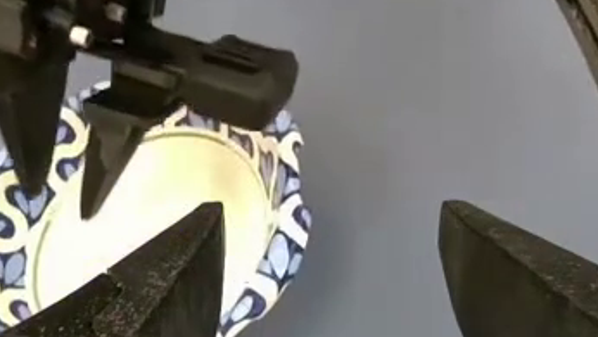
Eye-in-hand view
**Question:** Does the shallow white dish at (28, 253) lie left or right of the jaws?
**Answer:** Left.

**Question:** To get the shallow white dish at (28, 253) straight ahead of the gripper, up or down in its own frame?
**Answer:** Down.

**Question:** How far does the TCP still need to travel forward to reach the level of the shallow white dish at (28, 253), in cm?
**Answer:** ~14.5 cm.

